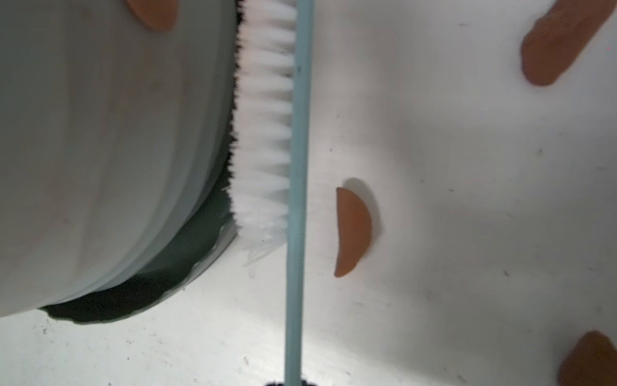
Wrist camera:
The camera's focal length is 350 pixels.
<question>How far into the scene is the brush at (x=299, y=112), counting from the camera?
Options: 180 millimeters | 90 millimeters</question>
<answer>90 millimeters</answer>
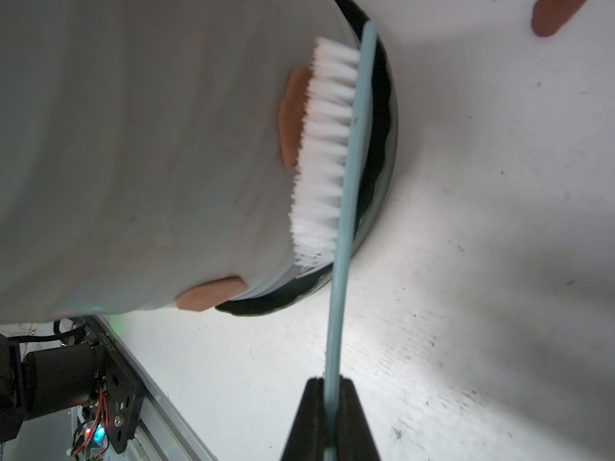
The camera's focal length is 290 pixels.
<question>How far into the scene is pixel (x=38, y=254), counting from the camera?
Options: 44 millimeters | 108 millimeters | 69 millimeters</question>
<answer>69 millimeters</answer>
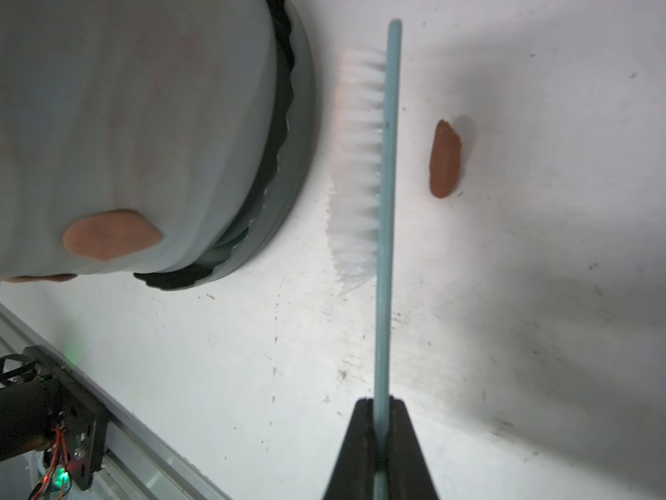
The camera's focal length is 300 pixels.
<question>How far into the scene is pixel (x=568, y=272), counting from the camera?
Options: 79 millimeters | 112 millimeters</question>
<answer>112 millimeters</answer>
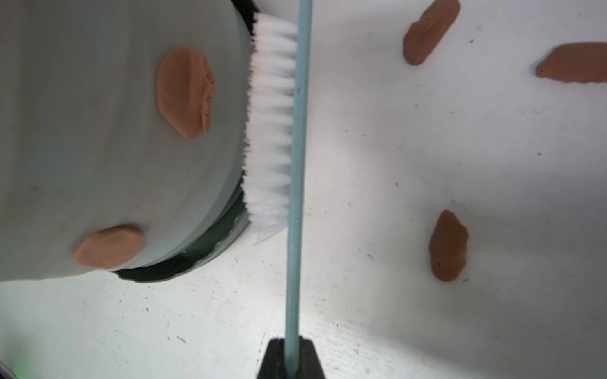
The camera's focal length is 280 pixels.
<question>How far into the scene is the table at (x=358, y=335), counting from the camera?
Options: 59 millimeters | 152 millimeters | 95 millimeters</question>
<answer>152 millimeters</answer>
